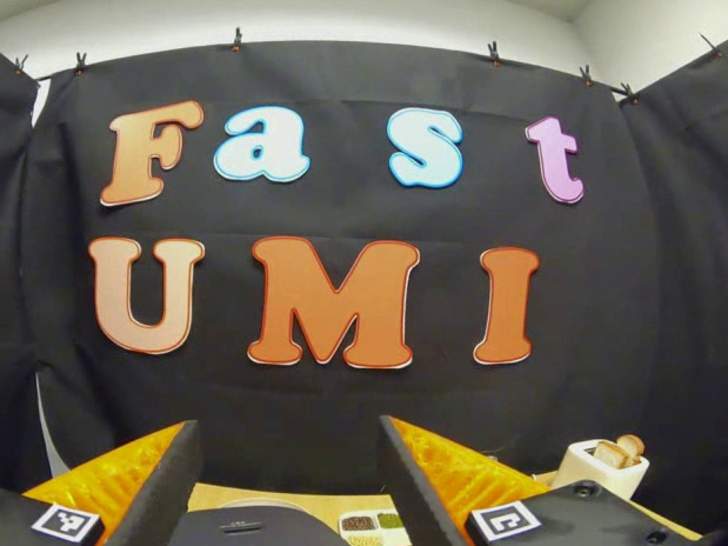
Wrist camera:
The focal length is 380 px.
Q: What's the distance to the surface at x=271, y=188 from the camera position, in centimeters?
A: 78.7
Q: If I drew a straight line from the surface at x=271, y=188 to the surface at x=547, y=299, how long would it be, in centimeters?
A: 69.2
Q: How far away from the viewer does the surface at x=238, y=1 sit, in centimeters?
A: 85.2
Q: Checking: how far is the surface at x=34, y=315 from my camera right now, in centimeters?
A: 73.5
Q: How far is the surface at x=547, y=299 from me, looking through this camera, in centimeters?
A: 80.5
